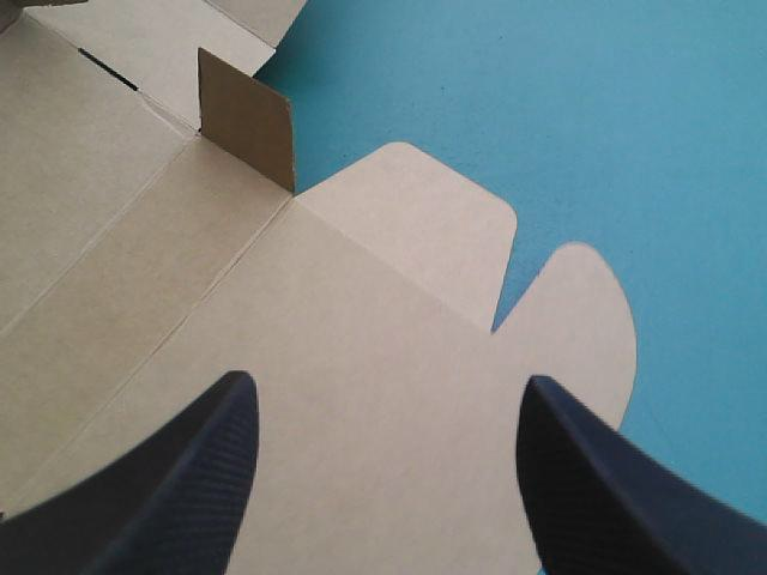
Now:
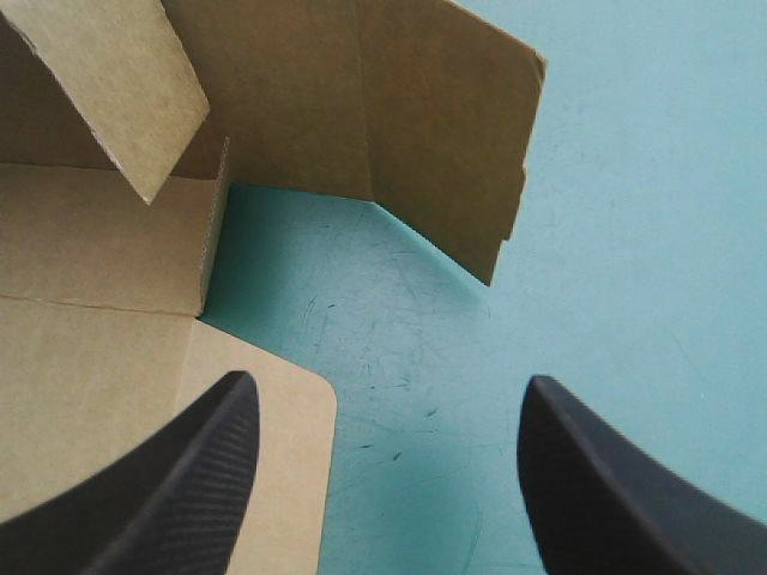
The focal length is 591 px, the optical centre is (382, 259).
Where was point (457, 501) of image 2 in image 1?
[446, 540]
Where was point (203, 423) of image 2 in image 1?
on the gripper
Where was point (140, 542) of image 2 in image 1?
on the gripper
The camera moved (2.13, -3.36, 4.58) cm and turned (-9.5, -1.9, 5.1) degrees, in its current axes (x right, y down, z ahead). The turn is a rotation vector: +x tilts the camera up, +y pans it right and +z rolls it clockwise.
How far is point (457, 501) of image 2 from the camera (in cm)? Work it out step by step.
In image 1: (446, 540)
Lens distortion: small
With the camera's turn undone = (446, 540) rotated by (9.5, 1.9, -5.1) degrees = (481, 422)
Shift in y = 422 − 501 = -79 px
Pixels from centre = 422 − 259 = 163 px
Depth = (focal length × move down − pixels from centre × move ahead) ÷ shift = (591 × (-3.36) − 163 × 4.58) ÷ (-79) = (-1985.76 − 746.54) ÷ (-79) = -2732.3 ÷ (-79) = 34.6 cm
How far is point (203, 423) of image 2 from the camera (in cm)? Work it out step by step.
In image 1: it moves with the camera, so can't triangulate
Depth ≈ 9.5 cm
